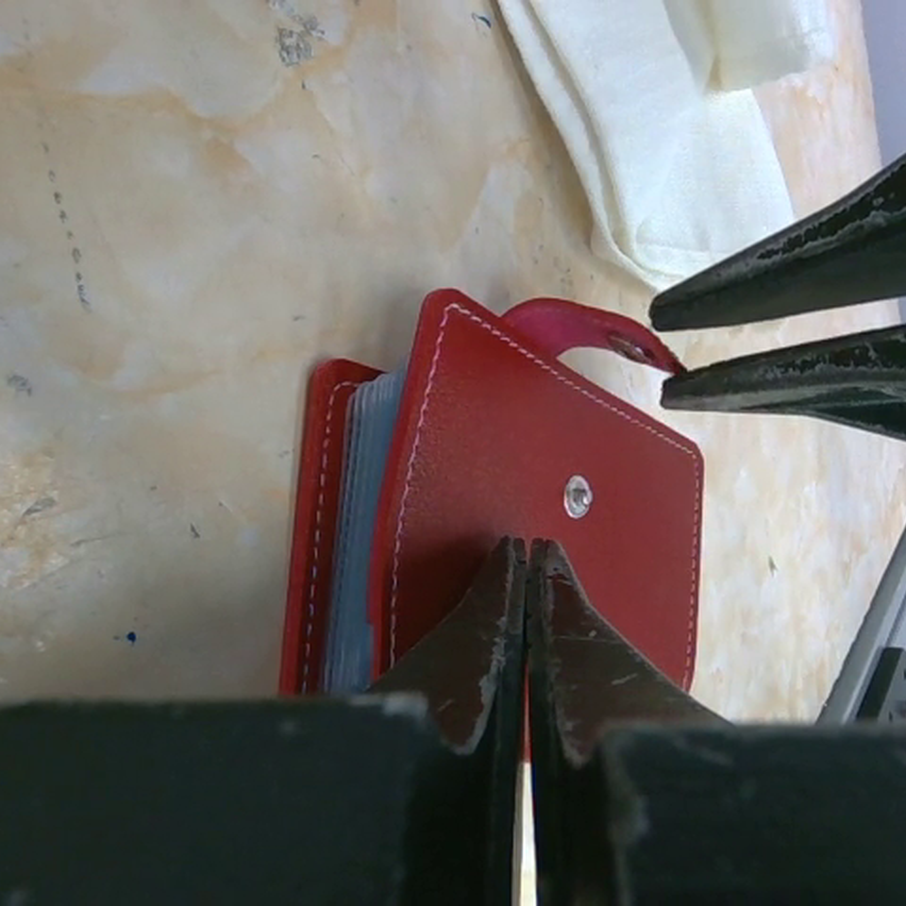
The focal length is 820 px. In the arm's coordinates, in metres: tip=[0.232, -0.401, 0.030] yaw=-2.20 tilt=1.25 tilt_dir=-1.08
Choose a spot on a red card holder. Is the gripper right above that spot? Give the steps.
Red card holder: at (510, 425)
Where the gripper would land: (446, 560)
Offset right in the image ≈ -0.004 m
Offset up in the image ≈ 0.024 m
Image right, in the arm's axes = (cos(yaw), sin(yaw)) = (cos(-2.20), sin(-2.20)) = (-0.589, -0.808)
Image up, in the arm's axes = (-sin(yaw), cos(yaw)) = (0.808, -0.589)
Move = offset right · image right + offset up · image up = -0.004 · (-0.589, -0.808) + 0.024 · (0.808, -0.589) = (0.022, -0.011) m
Target = tip + move = (0.232, -0.401) + (0.022, -0.011) = (0.254, -0.412) m
Distance to move = √(0.022² + (-0.011)²) = 0.025 m
Lined up (within 0.02 m)? 0.025 ≥ 0.02, so no
